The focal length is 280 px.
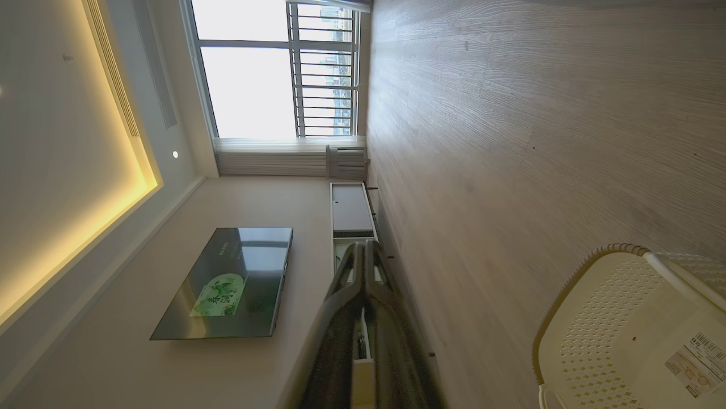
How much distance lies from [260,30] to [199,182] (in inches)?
84.41

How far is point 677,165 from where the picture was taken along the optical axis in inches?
14.89

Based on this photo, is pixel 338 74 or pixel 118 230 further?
pixel 338 74

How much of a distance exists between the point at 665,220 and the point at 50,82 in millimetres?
3540

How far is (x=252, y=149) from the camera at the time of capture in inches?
148.45

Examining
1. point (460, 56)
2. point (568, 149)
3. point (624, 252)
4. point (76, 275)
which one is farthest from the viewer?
point (76, 275)

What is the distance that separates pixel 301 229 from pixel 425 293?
1.595m

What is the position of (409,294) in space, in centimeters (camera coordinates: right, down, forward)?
(31.3, 59.5, 183.5)

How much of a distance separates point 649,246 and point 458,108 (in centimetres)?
77.9

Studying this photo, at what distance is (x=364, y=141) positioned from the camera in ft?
12.086

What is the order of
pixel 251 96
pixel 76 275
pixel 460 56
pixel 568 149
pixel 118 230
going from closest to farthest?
1. pixel 568 149
2. pixel 460 56
3. pixel 76 275
4. pixel 118 230
5. pixel 251 96

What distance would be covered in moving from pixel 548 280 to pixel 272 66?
13.235 feet

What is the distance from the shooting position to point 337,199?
2466mm

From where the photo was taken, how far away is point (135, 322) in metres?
1.908

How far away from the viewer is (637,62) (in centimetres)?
42.4

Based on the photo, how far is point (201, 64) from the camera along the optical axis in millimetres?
3638

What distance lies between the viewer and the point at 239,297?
6.462 ft

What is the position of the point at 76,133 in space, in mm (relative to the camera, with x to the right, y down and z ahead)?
(-2425, -596, 2282)

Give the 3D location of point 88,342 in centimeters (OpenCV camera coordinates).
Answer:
(-182.3, 92.5, 178.3)

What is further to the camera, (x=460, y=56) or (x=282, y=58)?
(x=282, y=58)

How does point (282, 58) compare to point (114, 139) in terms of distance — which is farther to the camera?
point (282, 58)

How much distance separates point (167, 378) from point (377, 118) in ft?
8.645

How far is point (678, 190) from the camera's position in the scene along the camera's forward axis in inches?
14.88
